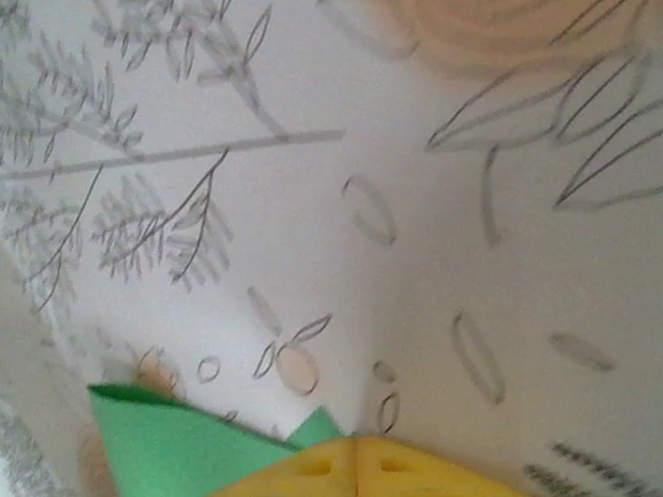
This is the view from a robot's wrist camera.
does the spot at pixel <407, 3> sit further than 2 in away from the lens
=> yep
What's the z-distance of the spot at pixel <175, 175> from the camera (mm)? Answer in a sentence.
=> The spot at pixel <175, 175> appears at a camera distance of 106 mm.
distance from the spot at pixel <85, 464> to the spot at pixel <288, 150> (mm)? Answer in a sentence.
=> The 3D distance between the spot at pixel <85, 464> and the spot at pixel <288, 150> comes to 132 mm.
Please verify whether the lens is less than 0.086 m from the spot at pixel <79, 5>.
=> nope
